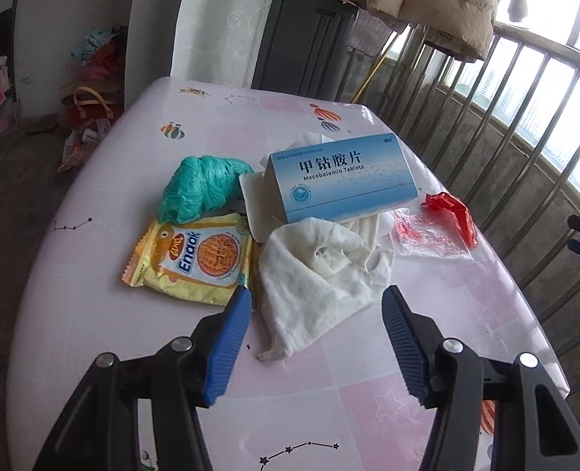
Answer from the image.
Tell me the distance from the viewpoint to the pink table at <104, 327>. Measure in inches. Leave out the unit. 6.1
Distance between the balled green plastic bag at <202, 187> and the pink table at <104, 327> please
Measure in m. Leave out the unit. 0.138
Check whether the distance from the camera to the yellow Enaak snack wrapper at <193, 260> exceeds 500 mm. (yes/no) no
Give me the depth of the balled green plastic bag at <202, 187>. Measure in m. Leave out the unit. 0.219
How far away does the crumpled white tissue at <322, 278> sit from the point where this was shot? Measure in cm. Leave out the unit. 21.4
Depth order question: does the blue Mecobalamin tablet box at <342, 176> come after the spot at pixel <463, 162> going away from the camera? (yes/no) no
